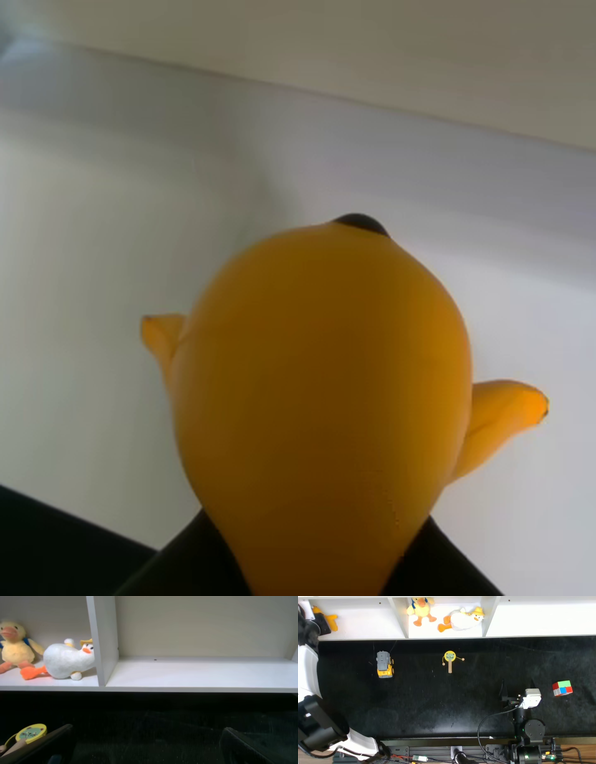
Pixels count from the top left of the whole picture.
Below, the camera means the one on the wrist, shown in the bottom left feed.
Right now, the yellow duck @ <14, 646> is 44.3 centimeters from the gripper tips.
